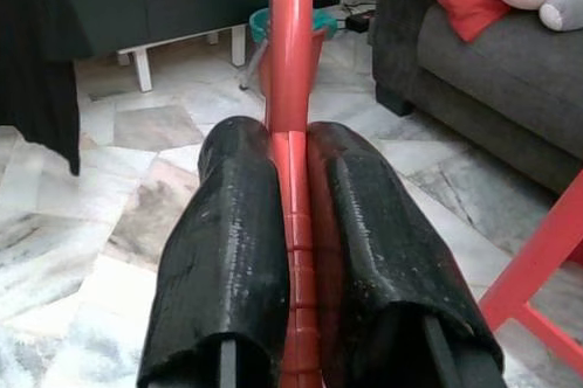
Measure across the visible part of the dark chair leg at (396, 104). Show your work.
Physical size ~ 11.8 cm
Opposite edges: (376, 92), (410, 113)
Size in the image = sqrt((410 - 376)**2 + (113 - 92)**2) = 40 px
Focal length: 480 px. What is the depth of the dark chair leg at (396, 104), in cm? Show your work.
Distance = focal length * physical size / size in the image = 480 * 11.8 / 40 = 141.6 cm
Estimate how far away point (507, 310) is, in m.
0.819
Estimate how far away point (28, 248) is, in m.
1.088
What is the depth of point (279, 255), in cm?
6.1
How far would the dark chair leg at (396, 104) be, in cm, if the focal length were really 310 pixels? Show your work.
Distance = focal length * physical size / size in the image = 310 * 11.8 / 40 = 91.5 cm
